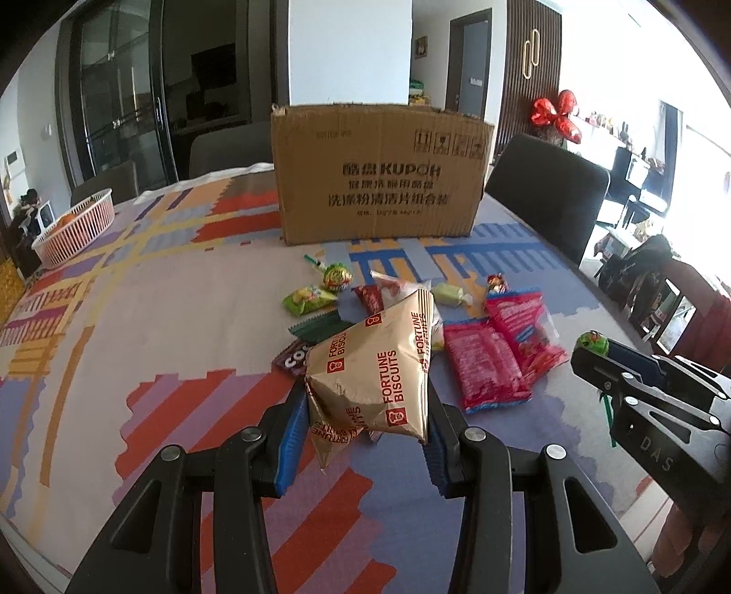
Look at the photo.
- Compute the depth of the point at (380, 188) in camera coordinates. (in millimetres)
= 273
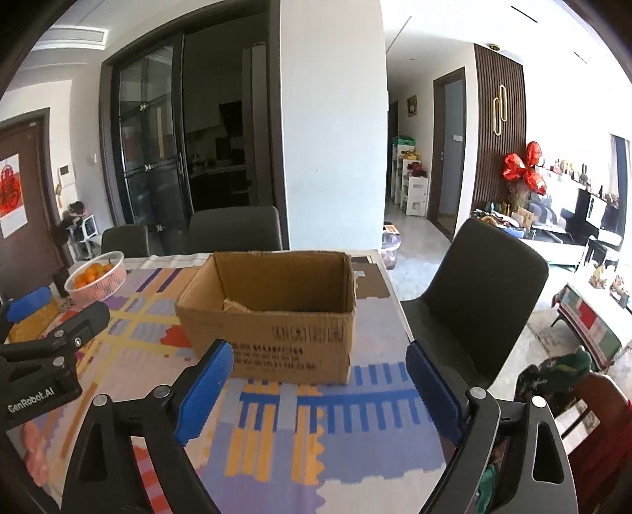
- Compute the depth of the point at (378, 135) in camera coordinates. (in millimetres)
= 1205
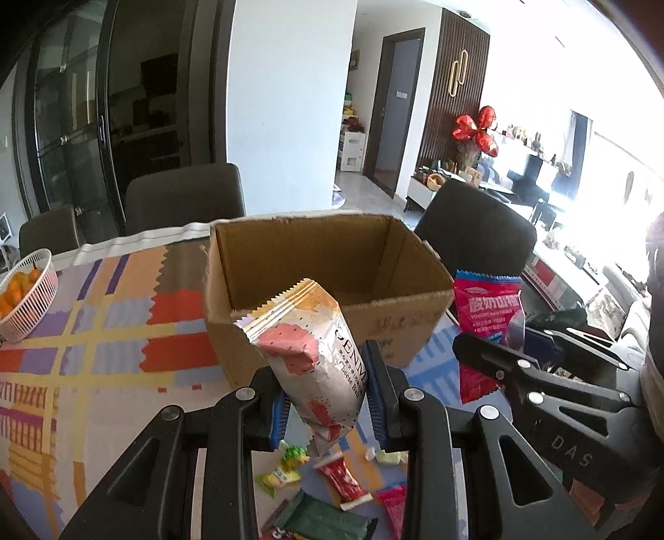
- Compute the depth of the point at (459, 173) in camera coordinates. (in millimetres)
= 2261
